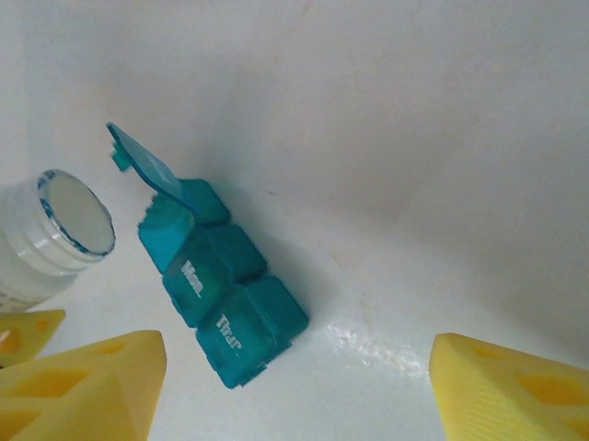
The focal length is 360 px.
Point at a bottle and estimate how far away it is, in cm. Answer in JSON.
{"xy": [56, 225], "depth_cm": 11.4}
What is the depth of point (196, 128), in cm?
16.9
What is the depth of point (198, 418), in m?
0.190
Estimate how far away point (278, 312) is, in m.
0.135
